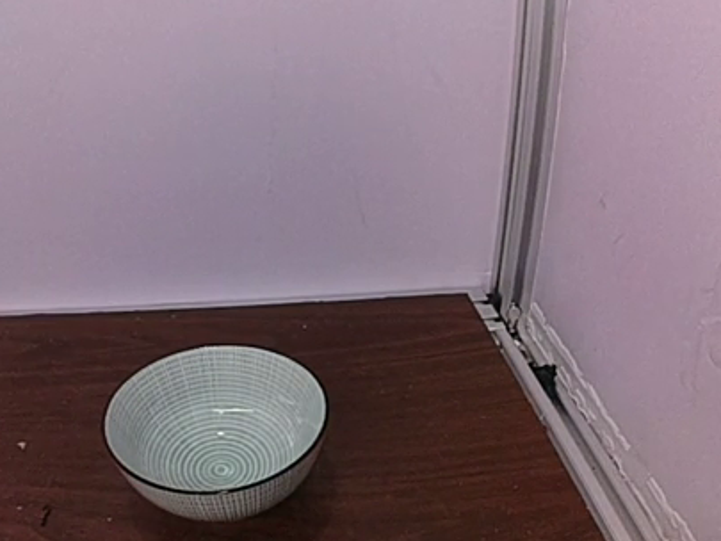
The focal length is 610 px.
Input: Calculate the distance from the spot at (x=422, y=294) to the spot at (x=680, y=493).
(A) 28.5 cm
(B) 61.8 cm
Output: A
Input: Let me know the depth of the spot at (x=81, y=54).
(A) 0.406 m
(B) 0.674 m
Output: A
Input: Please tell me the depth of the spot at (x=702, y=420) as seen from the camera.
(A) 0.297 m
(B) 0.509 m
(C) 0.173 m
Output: A
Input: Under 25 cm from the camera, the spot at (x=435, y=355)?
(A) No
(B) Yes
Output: A
